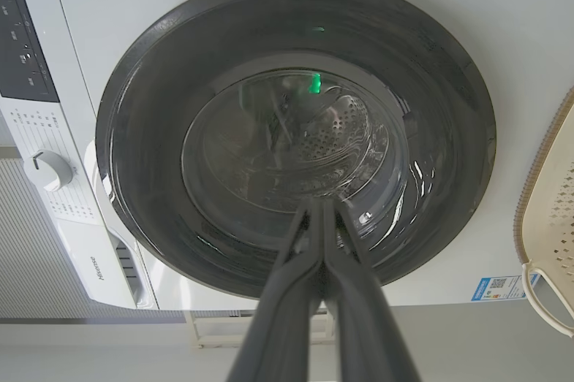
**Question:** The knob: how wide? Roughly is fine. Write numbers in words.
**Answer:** two inches

